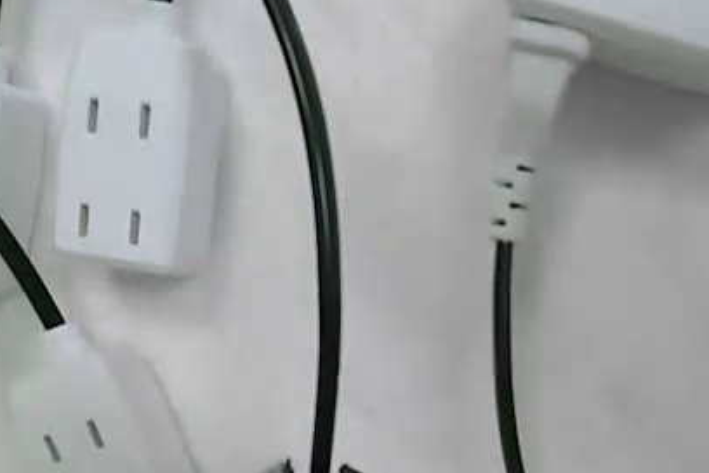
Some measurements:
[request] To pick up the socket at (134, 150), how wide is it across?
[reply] 1 inch
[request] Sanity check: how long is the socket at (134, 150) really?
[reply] 2 inches
